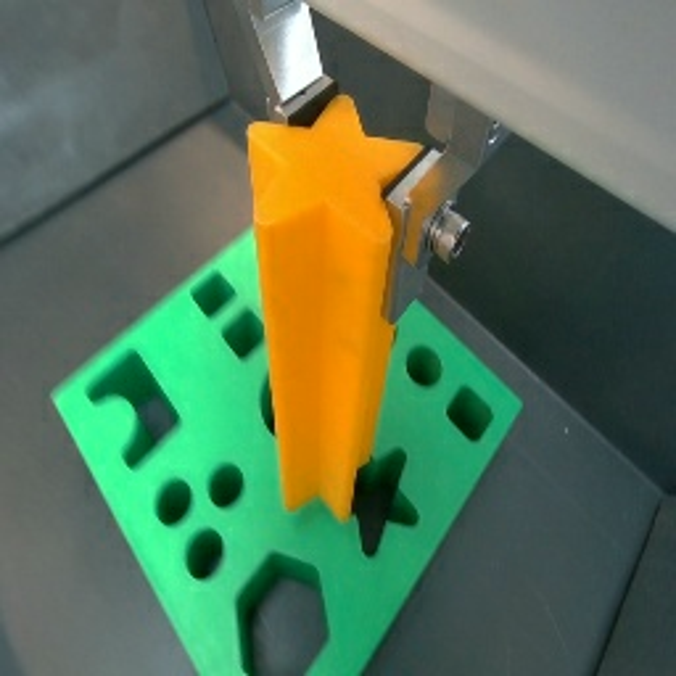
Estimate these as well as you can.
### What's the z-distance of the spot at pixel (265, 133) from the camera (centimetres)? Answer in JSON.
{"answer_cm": 12.6}

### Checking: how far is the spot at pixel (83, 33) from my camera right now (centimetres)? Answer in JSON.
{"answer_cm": 42.3}

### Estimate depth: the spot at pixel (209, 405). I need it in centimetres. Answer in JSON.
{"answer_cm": 27.7}

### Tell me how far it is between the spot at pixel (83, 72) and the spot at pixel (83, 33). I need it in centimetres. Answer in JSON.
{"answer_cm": 3.0}

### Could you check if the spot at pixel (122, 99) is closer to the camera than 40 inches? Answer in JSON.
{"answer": true}

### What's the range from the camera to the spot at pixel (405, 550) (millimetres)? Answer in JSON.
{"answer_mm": 241}

